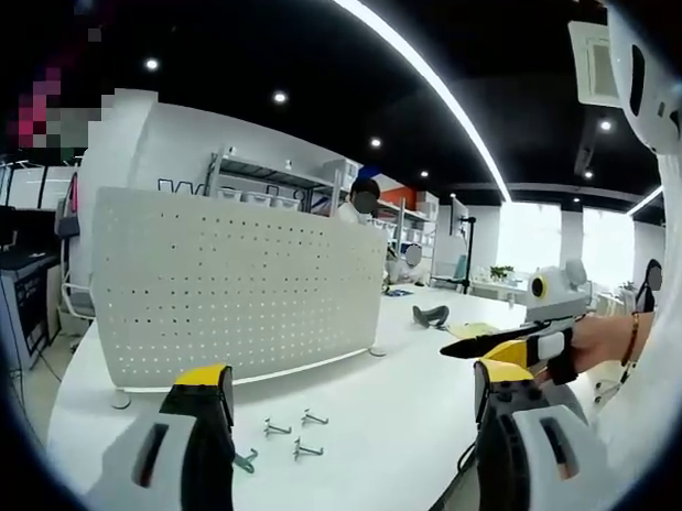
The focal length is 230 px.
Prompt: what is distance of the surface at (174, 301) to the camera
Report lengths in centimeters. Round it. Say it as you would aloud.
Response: thirty-two centimetres

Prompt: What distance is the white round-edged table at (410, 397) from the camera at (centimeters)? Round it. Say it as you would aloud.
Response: forty-three centimetres

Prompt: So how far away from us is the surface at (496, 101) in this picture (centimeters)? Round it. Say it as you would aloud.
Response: one hundred ninety-one centimetres

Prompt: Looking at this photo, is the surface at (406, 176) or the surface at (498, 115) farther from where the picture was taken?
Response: the surface at (406, 176)

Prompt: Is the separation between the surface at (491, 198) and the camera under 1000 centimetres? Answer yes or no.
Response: yes

